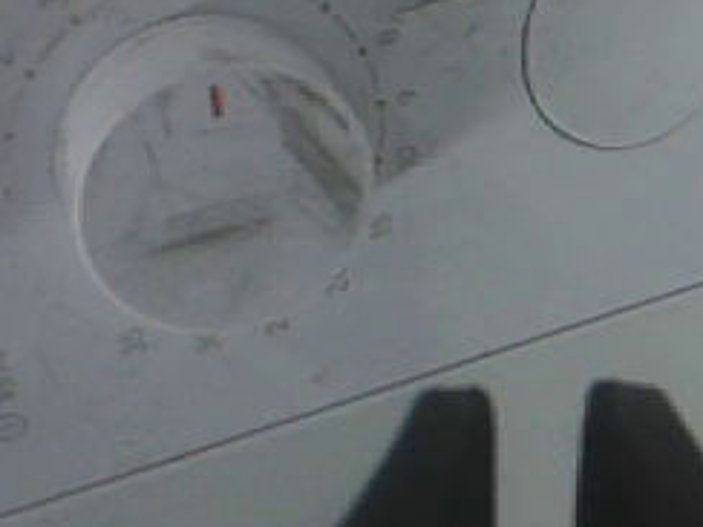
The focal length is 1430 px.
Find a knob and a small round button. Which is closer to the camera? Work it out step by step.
Knob: pixel (214, 154), depth ≈ 17.2 cm
Small round button: pixel (635, 15), depth ≈ 20.7 cm
Comparison: 17.2 < 20.7
Answer: knob
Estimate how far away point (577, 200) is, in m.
0.216
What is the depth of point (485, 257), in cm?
21.3
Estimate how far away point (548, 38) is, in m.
0.203
